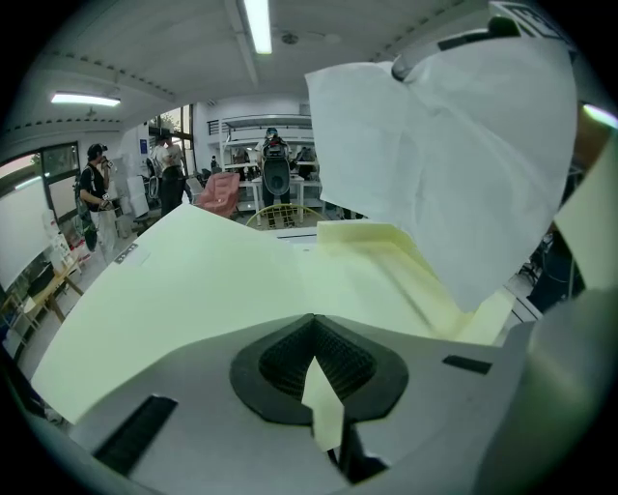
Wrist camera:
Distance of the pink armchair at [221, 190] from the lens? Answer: 224.2 centimetres
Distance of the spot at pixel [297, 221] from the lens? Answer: 246.3 centimetres
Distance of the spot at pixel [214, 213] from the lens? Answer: 207.3 centimetres
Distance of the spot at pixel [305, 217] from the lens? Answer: 266.5 centimetres
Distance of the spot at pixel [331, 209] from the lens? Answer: 315.0 centimetres
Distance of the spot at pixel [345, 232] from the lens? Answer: 31.5 centimetres
